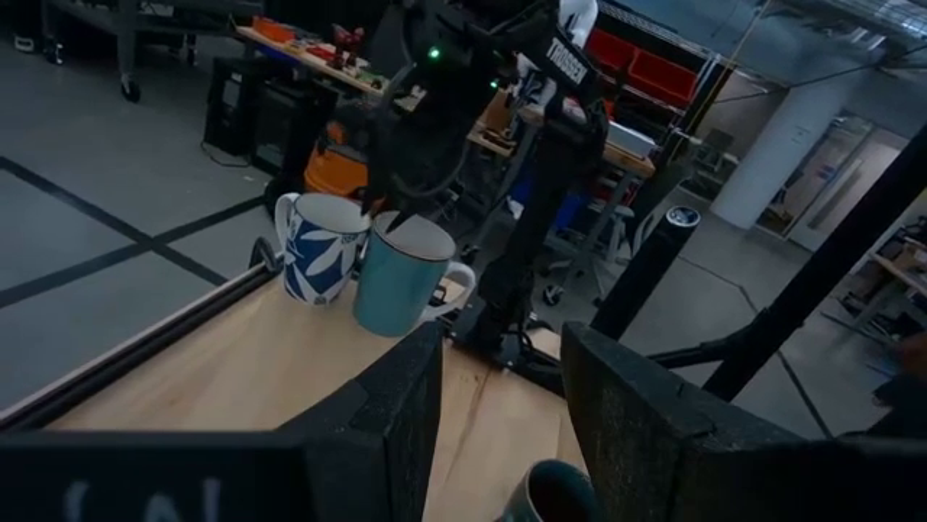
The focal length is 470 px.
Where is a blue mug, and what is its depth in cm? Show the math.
Location: (320, 224)
Opposite edges: (323, 195), (323, 305)
Span in the image = 305 − 195 = 110 px
Physical span ≈ 12.4 cm
Distance = focal length × physical span ÷ span in the image = 470 × 12.4 ÷ 110 = 53.0 cm
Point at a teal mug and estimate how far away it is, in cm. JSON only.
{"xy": [552, 498], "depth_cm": 53.5}
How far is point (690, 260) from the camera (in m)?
4.687
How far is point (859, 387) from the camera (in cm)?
361.1
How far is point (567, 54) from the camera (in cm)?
49.2
